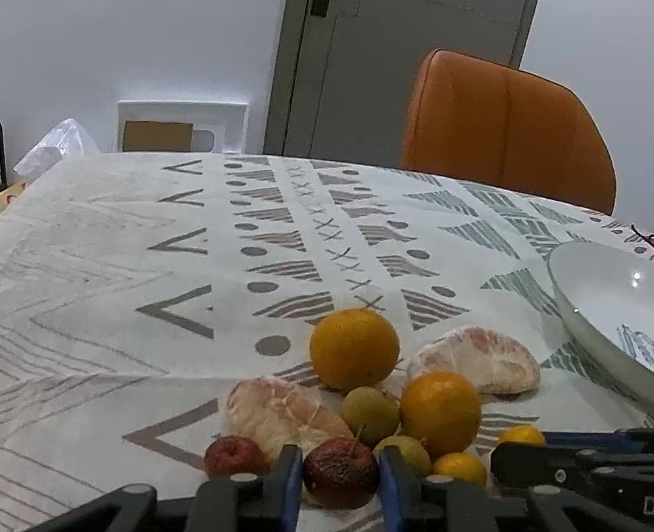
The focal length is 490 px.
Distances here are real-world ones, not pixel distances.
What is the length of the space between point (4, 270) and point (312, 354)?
0.708ft

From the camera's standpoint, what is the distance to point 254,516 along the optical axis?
88 mm

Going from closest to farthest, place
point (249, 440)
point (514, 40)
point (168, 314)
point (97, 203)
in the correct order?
point (249, 440) → point (168, 314) → point (97, 203) → point (514, 40)

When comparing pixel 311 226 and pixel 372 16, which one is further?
pixel 372 16

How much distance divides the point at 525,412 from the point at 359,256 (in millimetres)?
161

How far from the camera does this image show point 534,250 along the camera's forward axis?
42.8 centimetres

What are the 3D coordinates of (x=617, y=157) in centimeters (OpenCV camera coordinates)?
(81.2, -33.7, 119.1)

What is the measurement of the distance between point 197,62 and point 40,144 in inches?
23.08

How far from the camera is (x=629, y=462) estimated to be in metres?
0.122

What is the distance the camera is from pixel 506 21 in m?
1.593

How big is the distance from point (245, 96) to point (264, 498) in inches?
66.33

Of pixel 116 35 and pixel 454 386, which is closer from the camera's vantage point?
pixel 454 386

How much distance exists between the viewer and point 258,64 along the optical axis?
5.179ft

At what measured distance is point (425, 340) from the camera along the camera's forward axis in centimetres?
28.0

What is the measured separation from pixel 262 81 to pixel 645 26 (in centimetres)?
123.3

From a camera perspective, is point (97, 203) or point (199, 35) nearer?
point (97, 203)

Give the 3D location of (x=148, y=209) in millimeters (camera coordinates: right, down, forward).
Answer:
(-144, -49, 376)

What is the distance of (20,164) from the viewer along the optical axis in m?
1.356

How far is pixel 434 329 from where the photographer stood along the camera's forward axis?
0.289m

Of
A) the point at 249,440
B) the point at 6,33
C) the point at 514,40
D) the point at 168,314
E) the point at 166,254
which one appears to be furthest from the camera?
the point at 514,40

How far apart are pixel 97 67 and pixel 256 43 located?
555 millimetres

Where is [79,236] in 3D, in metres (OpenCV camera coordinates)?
(-0.181, -0.027, 0.327)

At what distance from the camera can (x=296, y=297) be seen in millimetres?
285
